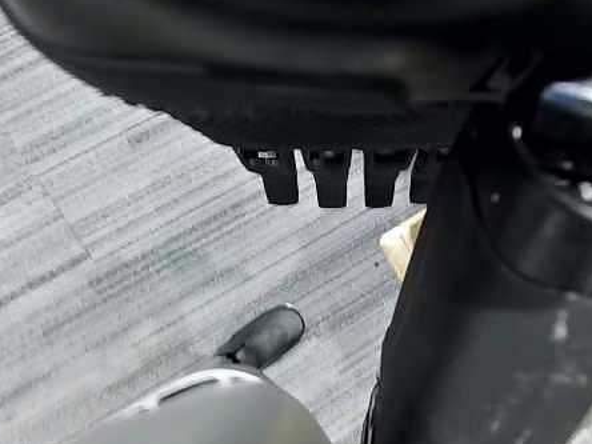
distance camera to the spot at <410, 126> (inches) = 3
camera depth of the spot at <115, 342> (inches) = 24
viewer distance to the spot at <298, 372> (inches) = 23
